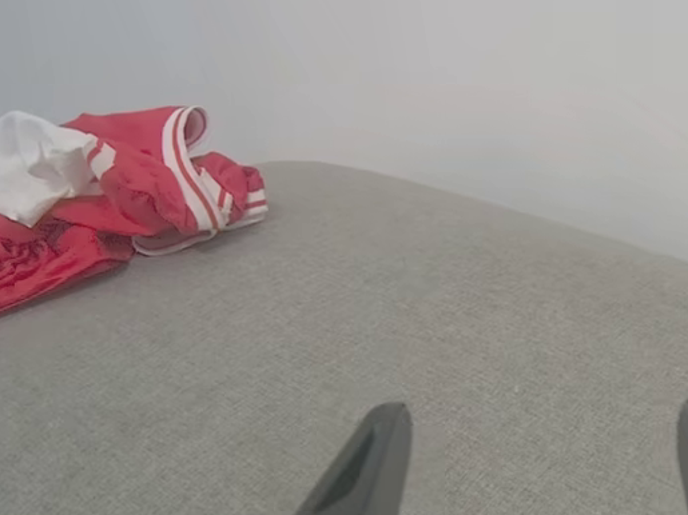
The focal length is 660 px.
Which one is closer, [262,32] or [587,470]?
[587,470]

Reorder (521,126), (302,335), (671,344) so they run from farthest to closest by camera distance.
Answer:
(521,126) > (302,335) > (671,344)

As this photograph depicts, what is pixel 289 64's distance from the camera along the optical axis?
0.853 m

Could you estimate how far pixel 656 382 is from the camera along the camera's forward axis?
29.0 cm

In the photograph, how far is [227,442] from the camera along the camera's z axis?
32.3cm

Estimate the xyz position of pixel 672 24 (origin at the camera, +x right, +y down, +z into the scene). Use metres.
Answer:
(0.251, -0.185, 0.485)

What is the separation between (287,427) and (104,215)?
0.756 feet

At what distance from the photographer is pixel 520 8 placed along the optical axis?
58.3 cm

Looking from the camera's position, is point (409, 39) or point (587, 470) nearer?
point (587, 470)

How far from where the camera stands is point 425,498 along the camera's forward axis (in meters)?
0.263

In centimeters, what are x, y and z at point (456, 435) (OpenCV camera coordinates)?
(4.8, 7.9, 28.7)

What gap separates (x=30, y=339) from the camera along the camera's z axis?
435 mm

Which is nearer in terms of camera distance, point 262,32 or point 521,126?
point 521,126

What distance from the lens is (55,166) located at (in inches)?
18.07

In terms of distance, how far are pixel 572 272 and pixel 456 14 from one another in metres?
0.344

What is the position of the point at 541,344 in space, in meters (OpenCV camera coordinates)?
(0.101, 0.045, 0.334)

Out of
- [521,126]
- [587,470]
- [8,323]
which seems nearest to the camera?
[587,470]

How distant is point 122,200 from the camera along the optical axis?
46.5 centimetres

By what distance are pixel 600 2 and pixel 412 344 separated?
352 millimetres

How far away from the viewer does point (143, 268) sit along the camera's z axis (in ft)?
1.613

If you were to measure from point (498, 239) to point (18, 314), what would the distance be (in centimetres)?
30.1

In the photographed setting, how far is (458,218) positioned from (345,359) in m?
0.177

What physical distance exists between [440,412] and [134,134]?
0.317 m
